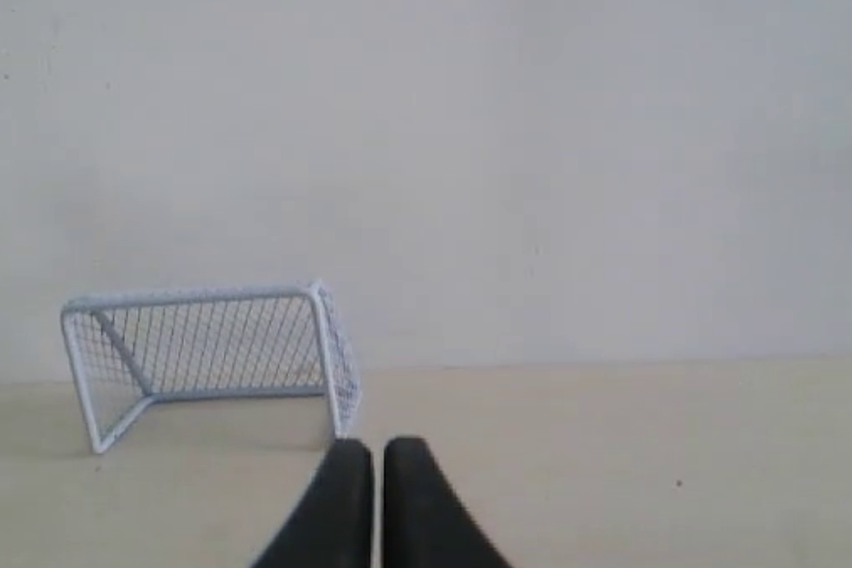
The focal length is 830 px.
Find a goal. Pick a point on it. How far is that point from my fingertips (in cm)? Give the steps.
Where the fingertips would meet: at (383, 495), depth ≈ 12.0 cm
Goal: at (143, 349), depth ≈ 73.3 cm
Forward = object depth - fingertip depth = 73.3 - 12.0 = 61.3 cm
Right of the fingertips ≈ -21.3 cm
Down from the fingertips ≈ 3.4 cm
Distance = sqrt(forward^2 + right^2 + down^2) = sqrt(61.3^2 + (-21.3)^2 + 3.4^2) = 65.0 cm
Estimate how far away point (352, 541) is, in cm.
8.7
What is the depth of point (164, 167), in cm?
69.9
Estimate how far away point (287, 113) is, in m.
0.663
